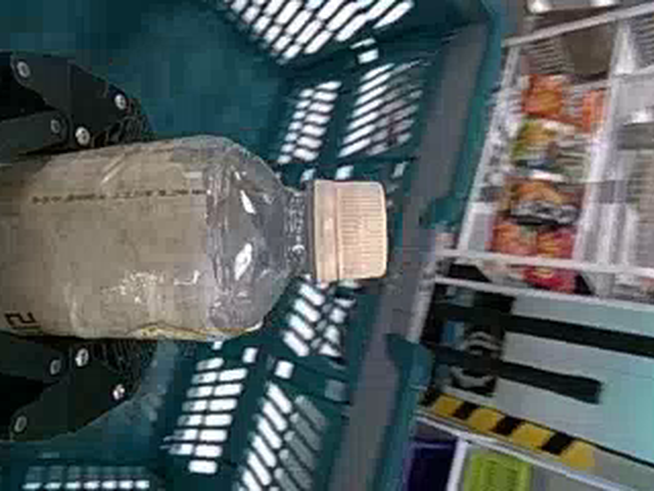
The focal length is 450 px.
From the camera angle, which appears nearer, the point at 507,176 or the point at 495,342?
the point at 507,176

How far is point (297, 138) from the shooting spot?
44.5cm

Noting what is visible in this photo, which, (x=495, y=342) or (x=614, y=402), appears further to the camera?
(x=495, y=342)

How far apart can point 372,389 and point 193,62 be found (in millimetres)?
336

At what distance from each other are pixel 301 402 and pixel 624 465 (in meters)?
1.772

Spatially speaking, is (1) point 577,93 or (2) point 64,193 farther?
(1) point 577,93

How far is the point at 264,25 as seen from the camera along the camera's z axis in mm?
420

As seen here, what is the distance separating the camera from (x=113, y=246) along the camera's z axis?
13.1cm

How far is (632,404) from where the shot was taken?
163.0 cm

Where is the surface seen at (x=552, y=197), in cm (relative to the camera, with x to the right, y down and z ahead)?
(63.3, -13.5, 125.1)

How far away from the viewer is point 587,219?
3.224 ft

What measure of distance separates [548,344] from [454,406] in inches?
19.23

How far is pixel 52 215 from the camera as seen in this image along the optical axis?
0.444 feet

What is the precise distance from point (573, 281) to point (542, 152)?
1.251 ft

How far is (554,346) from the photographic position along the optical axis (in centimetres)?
186.2

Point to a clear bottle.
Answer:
(113,246)

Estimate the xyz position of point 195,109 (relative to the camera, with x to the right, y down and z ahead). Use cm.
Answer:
(-12.6, -13.0, 42.1)

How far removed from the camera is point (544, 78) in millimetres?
1358
